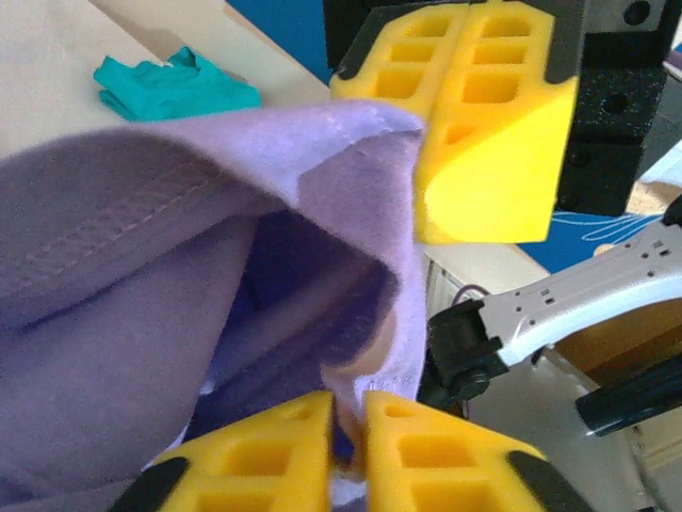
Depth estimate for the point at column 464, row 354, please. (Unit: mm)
Roughly 424 mm.
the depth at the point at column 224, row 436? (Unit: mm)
Roughly 70 mm.
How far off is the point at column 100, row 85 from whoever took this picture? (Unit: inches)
Roughly 21.7 in.
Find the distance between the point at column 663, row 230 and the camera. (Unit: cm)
Roughly 38.5 cm.
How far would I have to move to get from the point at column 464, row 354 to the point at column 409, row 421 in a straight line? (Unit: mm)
Roughly 374 mm.
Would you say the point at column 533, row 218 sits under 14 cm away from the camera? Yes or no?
Yes.
